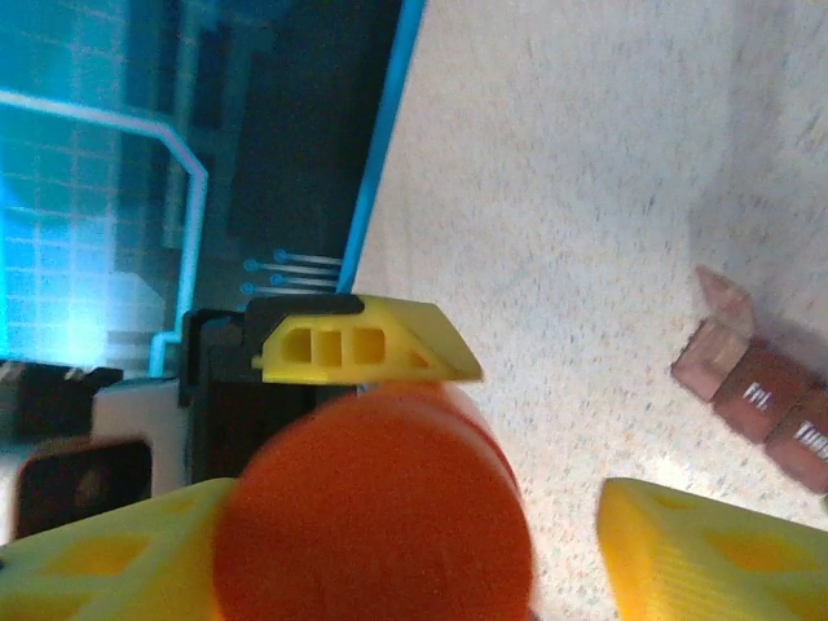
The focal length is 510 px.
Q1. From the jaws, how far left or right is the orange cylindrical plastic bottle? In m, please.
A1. 0.007 to the left

